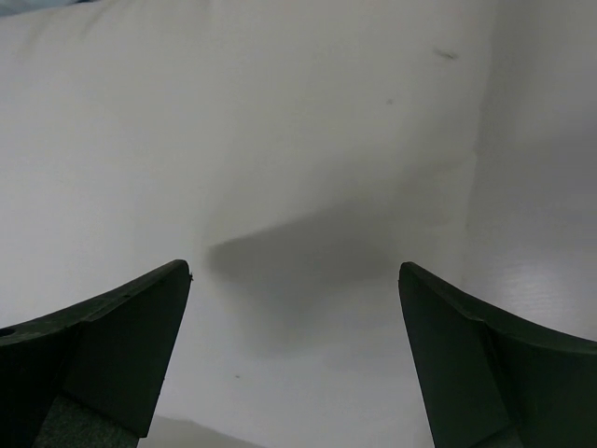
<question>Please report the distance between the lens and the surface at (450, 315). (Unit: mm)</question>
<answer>around 96 mm</answer>
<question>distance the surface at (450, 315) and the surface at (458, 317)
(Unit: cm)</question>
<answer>around 0.5 cm</answer>
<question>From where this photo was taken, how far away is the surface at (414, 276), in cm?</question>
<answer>around 12.8 cm</answer>
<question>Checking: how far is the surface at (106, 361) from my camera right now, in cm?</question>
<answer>around 8.9 cm</answer>
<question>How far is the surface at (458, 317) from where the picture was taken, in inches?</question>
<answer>around 3.6 in</answer>
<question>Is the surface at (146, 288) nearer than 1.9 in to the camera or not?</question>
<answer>no</answer>
